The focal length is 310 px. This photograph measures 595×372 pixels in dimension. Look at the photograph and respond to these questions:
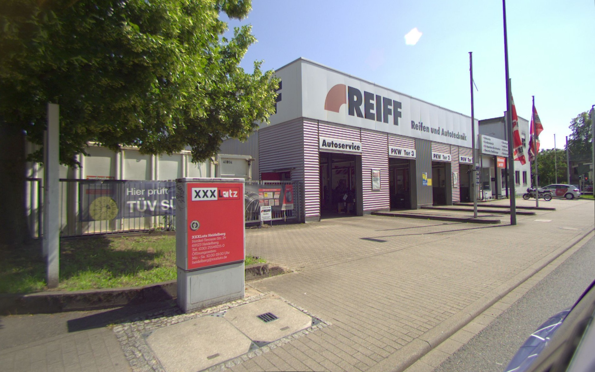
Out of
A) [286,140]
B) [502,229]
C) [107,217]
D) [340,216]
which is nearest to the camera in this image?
[107,217]

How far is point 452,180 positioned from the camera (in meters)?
22.2

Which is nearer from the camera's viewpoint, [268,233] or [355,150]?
[268,233]

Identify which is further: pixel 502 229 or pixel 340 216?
pixel 340 216

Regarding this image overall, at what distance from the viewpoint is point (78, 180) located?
7909 mm

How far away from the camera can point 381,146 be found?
53.9 feet

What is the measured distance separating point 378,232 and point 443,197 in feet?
51.8

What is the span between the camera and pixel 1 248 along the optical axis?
5.51 meters

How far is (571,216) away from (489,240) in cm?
956

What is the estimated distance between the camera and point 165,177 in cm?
979

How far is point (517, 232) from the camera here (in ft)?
30.8

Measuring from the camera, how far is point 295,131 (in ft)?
43.4

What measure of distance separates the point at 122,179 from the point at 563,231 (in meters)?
13.3

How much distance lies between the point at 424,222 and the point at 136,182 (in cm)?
1027

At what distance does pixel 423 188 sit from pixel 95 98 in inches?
743

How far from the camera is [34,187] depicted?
24.9 feet

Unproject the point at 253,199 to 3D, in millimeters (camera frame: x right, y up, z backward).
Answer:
(-1480, -618, -11456)

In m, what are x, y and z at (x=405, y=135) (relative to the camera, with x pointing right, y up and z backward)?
(6.60, 2.69, -18.10)

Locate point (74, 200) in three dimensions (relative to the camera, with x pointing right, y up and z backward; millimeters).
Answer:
(-5754, -442, -8078)

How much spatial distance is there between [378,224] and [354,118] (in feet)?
18.5

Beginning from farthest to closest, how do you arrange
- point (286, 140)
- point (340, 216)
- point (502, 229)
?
point (340, 216), point (286, 140), point (502, 229)

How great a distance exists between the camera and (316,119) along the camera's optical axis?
13331 mm

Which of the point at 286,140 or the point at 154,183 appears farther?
the point at 286,140
